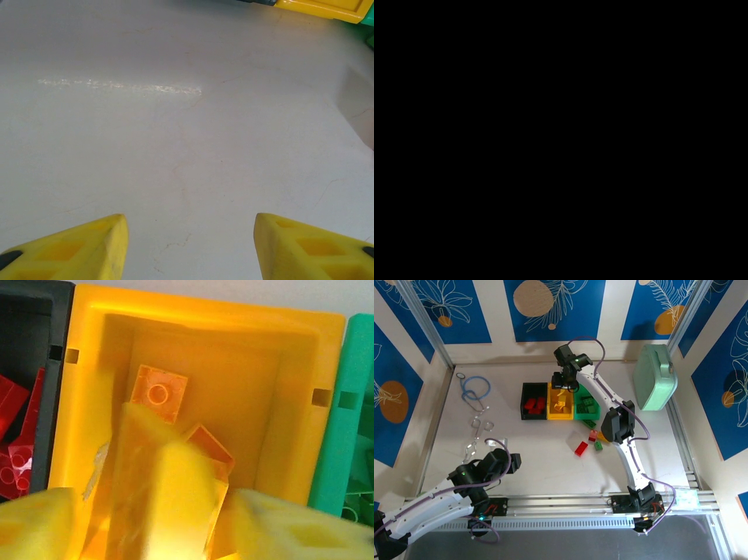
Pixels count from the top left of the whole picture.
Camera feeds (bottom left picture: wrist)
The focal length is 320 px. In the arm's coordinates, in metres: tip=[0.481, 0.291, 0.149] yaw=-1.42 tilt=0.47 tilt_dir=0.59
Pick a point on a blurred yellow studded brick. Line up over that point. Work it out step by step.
Blurred yellow studded brick: pixel (166, 519)
Going straight down, the gripper lands at: (153, 502)
Error right in the image ≈ 0.005 m
Error up in the image ≈ -0.001 m
Image right, in the arm's axes = (cos(yaw), sin(yaw)) = (cos(-1.42), sin(-1.42)) = (0.150, -0.989)
Image up, in the arm's axes = (-sin(yaw), cos(yaw)) = (0.989, 0.150)
Move = error right × image right + error up × image up = 0.005 × (0.150, -0.989) + (-0.001) × (0.989, 0.150) = (0.000, -0.005) m
Goal = tip + move = (0.481, 0.291) + (0.000, -0.005) = (0.481, 0.286) m
Length of the move = √(0.000² + (-0.005)²) = 0.005 m
Already lined up (within 0.02 m)? 0.005 < 0.02, so yes
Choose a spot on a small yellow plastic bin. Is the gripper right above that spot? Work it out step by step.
Small yellow plastic bin: pixel (94, 319)
Going straight down, the gripper lands at: (153, 502)
Error right in the image ≈ -0.041 m
Error up in the image ≈ 0.065 m
Image right, in the arm's axes = (cos(yaw), sin(yaw)) = (cos(-1.42), sin(-1.42)) = (0.150, -0.989)
Image up, in the arm's axes = (-sin(yaw), cos(yaw)) = (0.989, 0.150)
Move = error right × image right + error up × image up = -0.041 × (0.150, -0.989) + 0.065 × (0.989, 0.150) = (0.058, 0.050) m
Goal = tip + move = (0.481, 0.291) + (0.058, 0.050) = (0.539, 0.341) m
Length of the move = √(0.058² + 0.050²) = 0.077 m
Lined up (within 0.02 m)? 0.077 ≥ 0.02, so no
